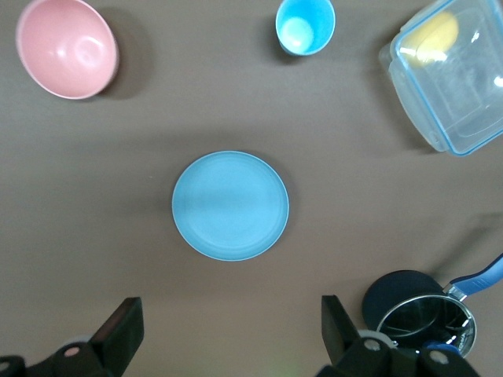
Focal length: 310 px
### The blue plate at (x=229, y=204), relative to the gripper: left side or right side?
left

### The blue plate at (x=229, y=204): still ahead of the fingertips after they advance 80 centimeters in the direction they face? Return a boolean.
False

